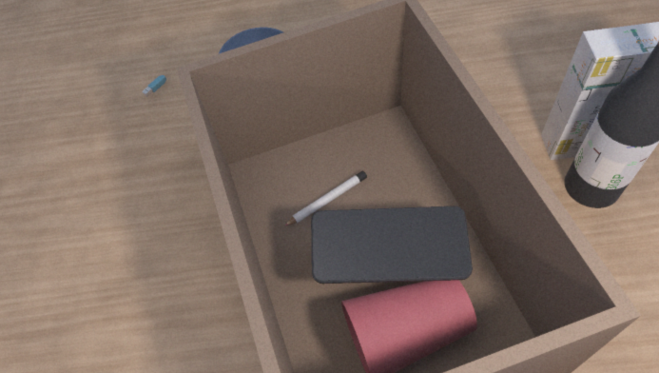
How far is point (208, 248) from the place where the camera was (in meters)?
0.63

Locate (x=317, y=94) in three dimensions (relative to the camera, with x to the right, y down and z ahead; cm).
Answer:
(-1.5, -10.9, 64.4)

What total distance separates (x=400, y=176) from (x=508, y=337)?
217 millimetres

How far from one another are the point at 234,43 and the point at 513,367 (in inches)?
23.04

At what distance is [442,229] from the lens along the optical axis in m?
0.53

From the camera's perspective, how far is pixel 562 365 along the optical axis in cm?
46.1

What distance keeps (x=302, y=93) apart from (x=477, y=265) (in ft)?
0.90

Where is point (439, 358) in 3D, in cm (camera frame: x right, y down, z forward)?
(10.9, 17.0, 54.2)

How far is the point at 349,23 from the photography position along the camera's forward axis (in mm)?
574

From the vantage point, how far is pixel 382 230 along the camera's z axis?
531 millimetres

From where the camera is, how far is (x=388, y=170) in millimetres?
665

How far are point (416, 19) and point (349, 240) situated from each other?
237mm

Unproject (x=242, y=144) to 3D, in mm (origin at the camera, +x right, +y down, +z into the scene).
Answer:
(-107, -52, 668)

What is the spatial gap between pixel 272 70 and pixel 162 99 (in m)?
0.25

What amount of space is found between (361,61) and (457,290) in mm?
280

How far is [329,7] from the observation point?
83.6 cm

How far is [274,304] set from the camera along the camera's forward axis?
1.920 ft

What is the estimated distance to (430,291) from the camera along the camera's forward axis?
50.7 cm
